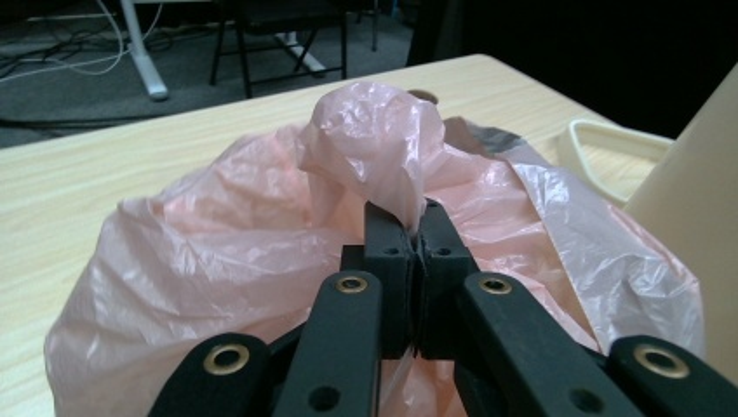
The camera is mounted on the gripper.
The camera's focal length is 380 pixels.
<question>Compute the depth of point (427, 254) in camera coordinates. Answer in mm. Return JSON.</question>
<answer>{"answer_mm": 83}</answer>
<question>Compared with point (107, 77), is the tray at (610, 143) closer to the camera? Return JSON.</question>
<answer>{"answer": true}</answer>
<question>Would the pink bag at (209, 244) be more than 70 millimeters from the camera in this shot? Return JSON.</question>
<answer>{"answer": true}</answer>
<question>Which has the larger depth value, point (552, 148) or point (516, 174)? Return JSON.</question>
<answer>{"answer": "point (552, 148)"}</answer>
<question>Depth to point (174, 351), please. Answer in mm. Return JSON.</question>
<answer>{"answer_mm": 95}</answer>
<question>What depth would a depth sensor at the camera report for point (660, 207)? Answer in mm. Return JSON.</question>
<answer>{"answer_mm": 169}</answer>
<question>From the tray at (610, 143), how far is the pink bag at (209, 244)? Answer in mm. Return JSON.</question>
<answer>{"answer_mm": 557}</answer>
